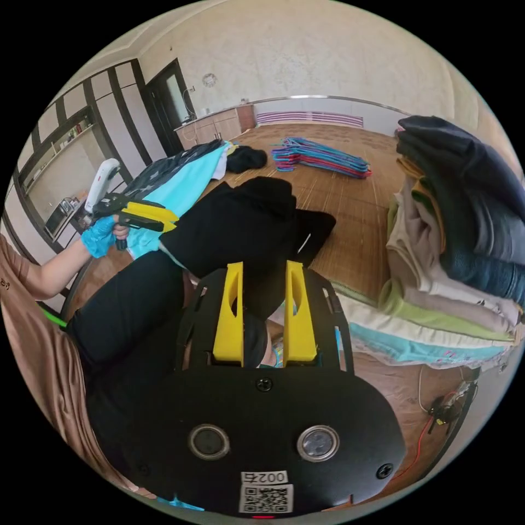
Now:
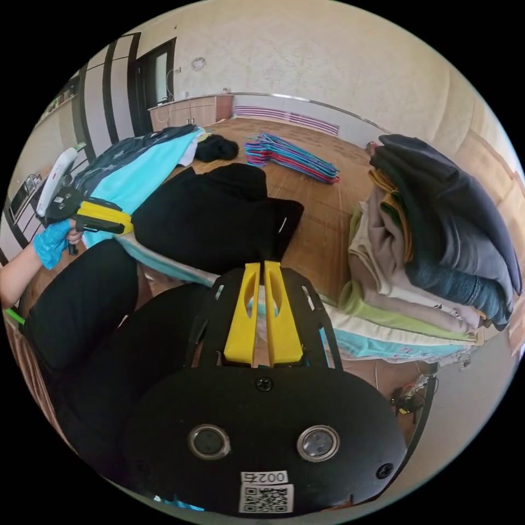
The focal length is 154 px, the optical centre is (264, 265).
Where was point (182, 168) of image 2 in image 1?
[216, 183]
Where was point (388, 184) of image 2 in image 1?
[416, 169]
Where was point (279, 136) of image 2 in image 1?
[305, 137]
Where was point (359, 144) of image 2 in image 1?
[387, 132]
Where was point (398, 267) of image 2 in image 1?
[436, 260]
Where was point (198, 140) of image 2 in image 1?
[227, 153]
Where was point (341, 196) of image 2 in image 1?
[376, 189]
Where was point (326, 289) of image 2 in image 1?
[365, 288]
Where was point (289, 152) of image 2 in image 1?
[317, 152]
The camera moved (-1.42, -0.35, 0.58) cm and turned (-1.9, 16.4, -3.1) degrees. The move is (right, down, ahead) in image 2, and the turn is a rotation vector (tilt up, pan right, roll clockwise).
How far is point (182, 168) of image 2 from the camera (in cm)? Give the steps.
Same point in image 1: (216, 183)
Lens distortion: too large to triangulate
Estimated depth ≈ 46.7 cm
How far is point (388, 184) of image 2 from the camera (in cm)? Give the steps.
Same point in image 1: (416, 169)
Lens distortion: too large to triangulate
Estimated depth ≈ 20.9 cm
